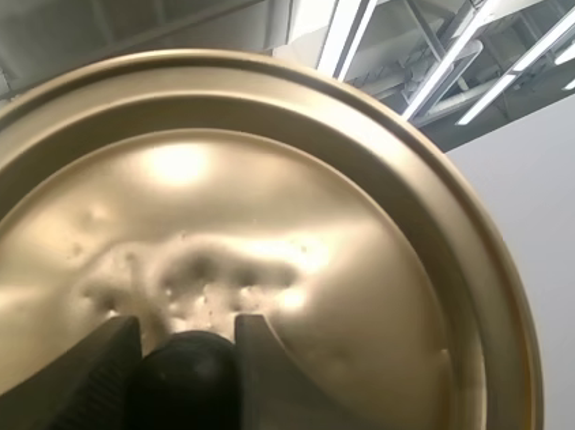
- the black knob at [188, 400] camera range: 0.11 m
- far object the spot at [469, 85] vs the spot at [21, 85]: The spot at [469, 85]
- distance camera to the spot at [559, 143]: 0.59 m
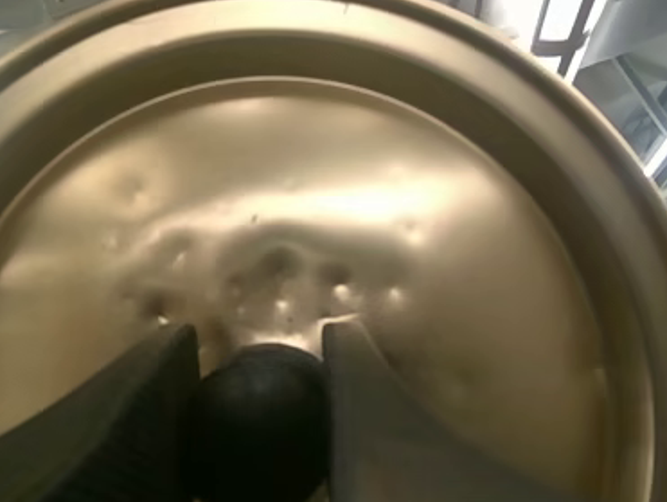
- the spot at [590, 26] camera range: 2.23 m
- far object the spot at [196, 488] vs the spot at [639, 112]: The spot at [639, 112]
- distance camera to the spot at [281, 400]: 0.12 m
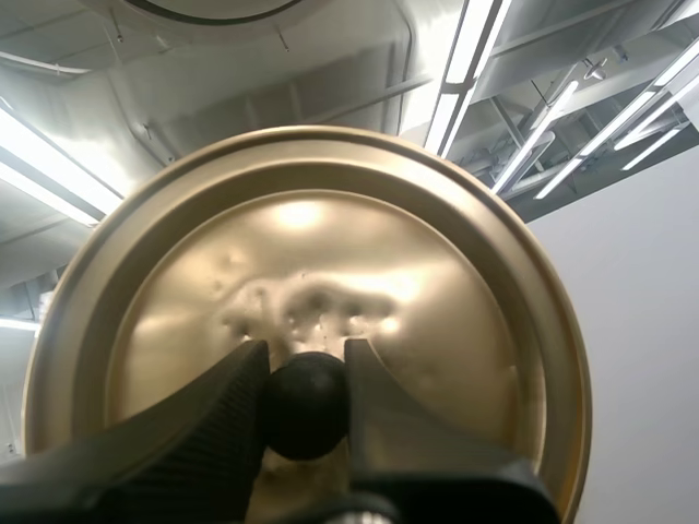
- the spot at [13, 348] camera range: 3.26 m
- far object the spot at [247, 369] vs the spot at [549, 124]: The spot at [549, 124]
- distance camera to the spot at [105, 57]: 2.12 m
